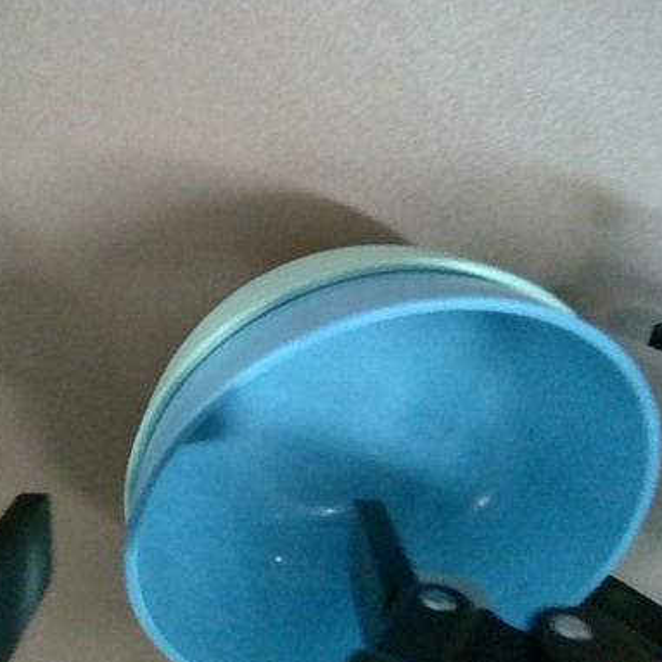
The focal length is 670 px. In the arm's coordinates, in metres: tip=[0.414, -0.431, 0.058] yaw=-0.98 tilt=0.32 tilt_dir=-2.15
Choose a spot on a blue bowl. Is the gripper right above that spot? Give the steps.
Blue bowl: at (462, 460)
Spot straight below the gripper: (190, 449)
Gap right in the picture ≈ 0.087 m
Gap up in the picture ≈ -0.012 m
Picture right, in the arm's axes = (cos(yaw), sin(yaw)) = (cos(-0.98), sin(-0.98)) = (0.557, -0.830)
Picture up, in the arm's axes = (-sin(yaw), cos(yaw)) = (0.830, 0.557)
Move = gap right × picture right + gap up × picture up = 0.087 × (0.557, -0.830) + (-0.012) × (0.830, 0.557) = (0.038, -0.079) m
Goal = tip + move = (0.414, -0.431) + (0.038, -0.079) = (0.452, -0.510) m
Distance to move = √(0.038² + (-0.079)²) = 0.088 m
Lined up (within 0.02 m)? 0.088 ≥ 0.02, so no
